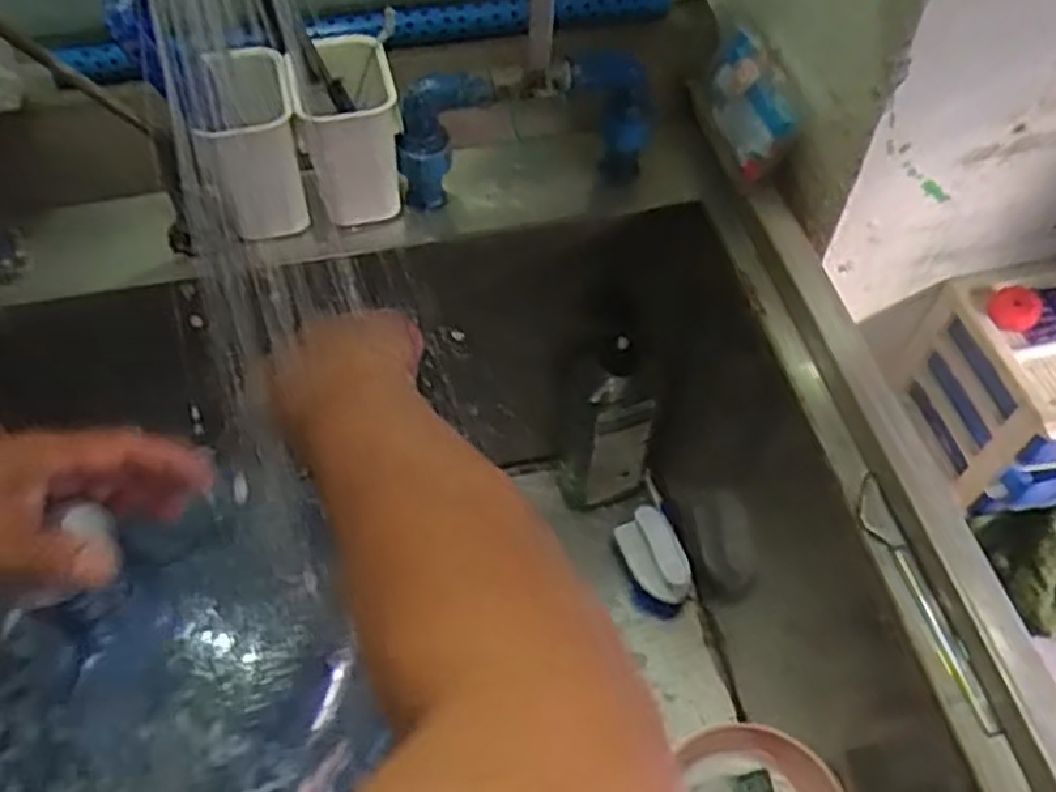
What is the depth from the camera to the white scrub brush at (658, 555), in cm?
94.6
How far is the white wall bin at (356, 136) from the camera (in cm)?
72.5
